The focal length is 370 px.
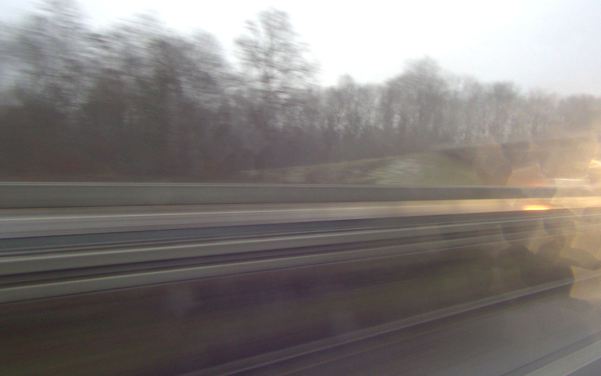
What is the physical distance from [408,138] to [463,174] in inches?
358

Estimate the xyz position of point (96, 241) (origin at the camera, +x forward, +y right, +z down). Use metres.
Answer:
(3.52, -1.98, 0.50)

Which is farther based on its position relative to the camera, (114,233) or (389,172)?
(389,172)

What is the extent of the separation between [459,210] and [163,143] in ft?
100

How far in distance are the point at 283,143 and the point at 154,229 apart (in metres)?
47.6

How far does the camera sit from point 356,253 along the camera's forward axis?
4.40 metres

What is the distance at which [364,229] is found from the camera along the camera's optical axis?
4589mm

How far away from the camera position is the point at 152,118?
1223 inches

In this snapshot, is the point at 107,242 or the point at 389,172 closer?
the point at 107,242

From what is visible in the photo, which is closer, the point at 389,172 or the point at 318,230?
the point at 318,230

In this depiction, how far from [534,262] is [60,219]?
6.37m

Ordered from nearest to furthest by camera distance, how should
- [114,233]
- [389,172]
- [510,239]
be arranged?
[114,233] < [510,239] < [389,172]

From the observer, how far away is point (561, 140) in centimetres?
3957

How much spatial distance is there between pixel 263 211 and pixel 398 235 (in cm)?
179

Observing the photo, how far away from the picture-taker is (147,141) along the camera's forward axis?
1411 inches

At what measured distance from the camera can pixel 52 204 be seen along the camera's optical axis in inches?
113

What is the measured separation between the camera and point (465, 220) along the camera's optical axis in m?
6.28

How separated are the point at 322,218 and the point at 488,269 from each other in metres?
2.50

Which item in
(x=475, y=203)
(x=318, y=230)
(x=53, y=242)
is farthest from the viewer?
(x=475, y=203)

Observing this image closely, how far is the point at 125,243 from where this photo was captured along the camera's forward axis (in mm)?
3440

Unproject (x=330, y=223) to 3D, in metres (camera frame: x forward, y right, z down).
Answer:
(5.11, 0.41, 0.47)

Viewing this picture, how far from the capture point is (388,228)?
15.4ft

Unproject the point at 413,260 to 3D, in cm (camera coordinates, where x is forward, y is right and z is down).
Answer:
(537, 160, 99)
